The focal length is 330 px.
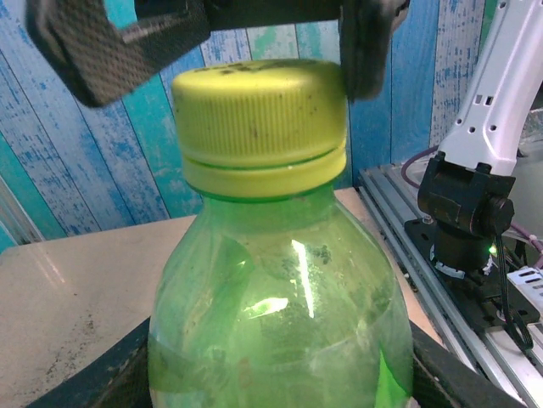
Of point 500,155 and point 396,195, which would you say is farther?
point 396,195

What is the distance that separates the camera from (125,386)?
61 millimetres

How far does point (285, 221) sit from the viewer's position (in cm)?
6.1

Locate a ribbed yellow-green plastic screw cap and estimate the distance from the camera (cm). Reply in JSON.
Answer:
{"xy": [259, 119], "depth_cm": 4.9}

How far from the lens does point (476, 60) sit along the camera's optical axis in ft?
1.948

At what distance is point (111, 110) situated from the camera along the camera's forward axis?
603mm

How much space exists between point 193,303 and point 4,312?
609mm

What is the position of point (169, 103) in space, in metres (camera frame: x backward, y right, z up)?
(-0.600, -0.189, 0.184)

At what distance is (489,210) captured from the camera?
1.070 ft

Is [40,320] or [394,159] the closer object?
[40,320]

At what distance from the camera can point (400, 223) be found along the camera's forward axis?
529mm

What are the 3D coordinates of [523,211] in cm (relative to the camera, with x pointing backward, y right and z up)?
(-51.6, 39.4, -1.1)

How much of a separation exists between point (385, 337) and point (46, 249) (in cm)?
73.7

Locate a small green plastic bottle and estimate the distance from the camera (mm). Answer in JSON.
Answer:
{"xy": [280, 324], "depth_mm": 56}

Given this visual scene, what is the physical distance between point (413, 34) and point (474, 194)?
373mm

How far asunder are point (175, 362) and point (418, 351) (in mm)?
48

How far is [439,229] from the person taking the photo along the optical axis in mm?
397

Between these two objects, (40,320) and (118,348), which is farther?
(40,320)

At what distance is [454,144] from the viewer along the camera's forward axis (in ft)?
1.115
